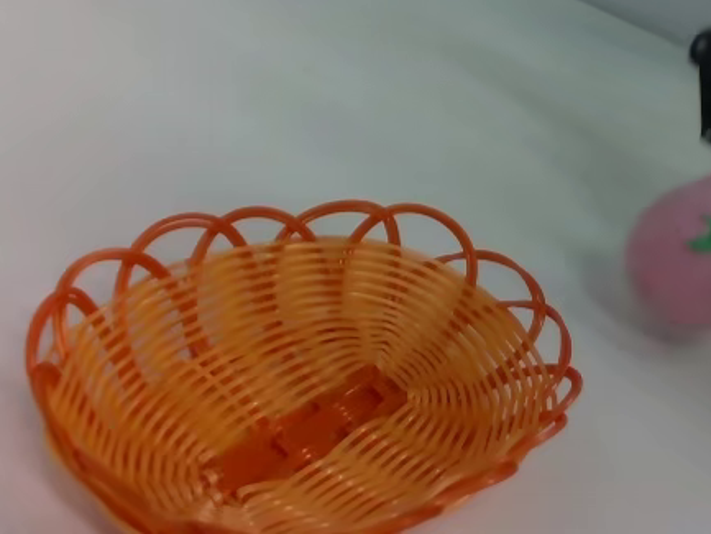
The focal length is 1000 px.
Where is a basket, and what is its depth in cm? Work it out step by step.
Position in the image: (294, 377)
Edges: (27, 368), (572, 368)
Apparent span = 572 - 27 = 545 px
Real span ~ 15.6 cm
Distance = focal length * real span / apparent span = 1000 * 15.6 / 545 = 28.6 cm
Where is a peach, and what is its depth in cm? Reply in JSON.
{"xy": [703, 268], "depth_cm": 38.5}
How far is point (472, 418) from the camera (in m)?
0.311
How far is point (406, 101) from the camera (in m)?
0.545
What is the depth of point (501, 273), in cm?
41.8
